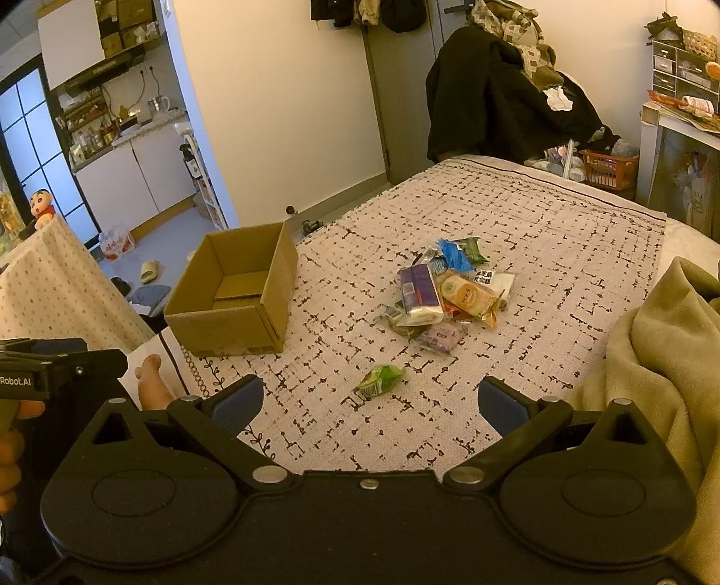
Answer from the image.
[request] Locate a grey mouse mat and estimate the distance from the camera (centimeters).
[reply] Not in the image.
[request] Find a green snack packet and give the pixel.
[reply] (380,380)
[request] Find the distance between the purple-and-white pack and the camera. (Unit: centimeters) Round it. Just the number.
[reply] 40
